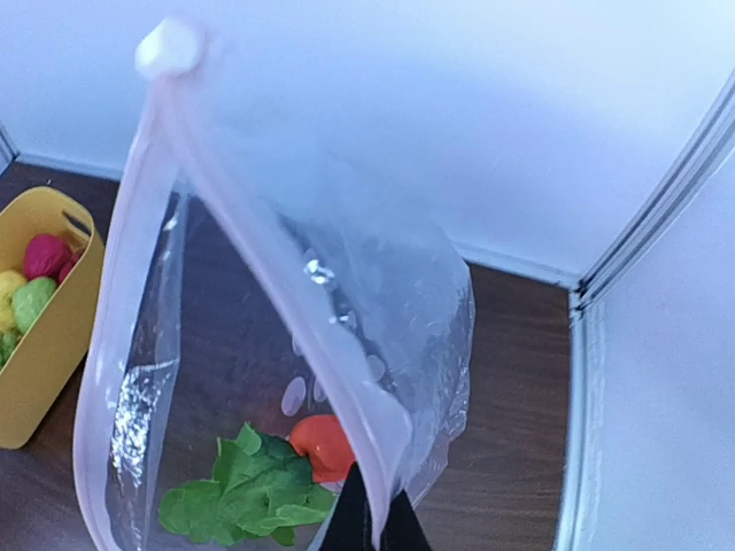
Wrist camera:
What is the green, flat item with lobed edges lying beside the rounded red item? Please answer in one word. Leaf
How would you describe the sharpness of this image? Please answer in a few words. Somewhat soft and slightly blurry.
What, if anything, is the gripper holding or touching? The gripper appears to be holding the edge of a clear plastic bag with a pale pink rim.
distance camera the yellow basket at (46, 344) Roughly 30.1 cm from the viewpoint.
